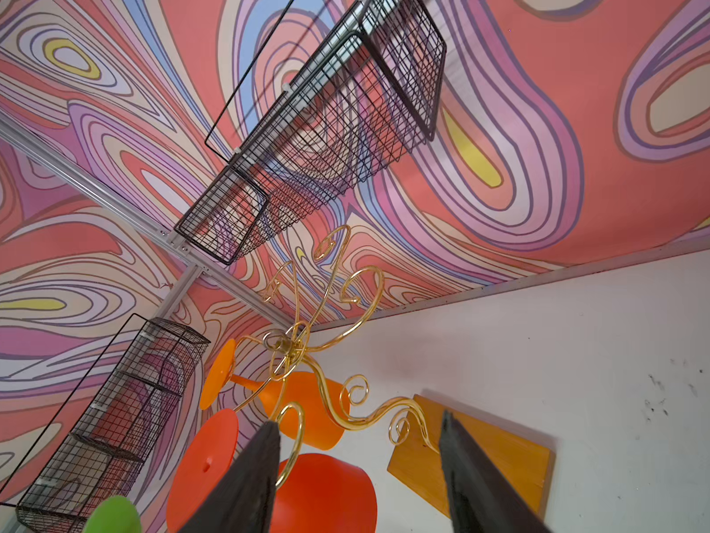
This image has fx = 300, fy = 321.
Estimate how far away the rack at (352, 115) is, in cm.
43.8
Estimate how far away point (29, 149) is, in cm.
65.7
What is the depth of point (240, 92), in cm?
46.5
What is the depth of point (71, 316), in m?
0.652
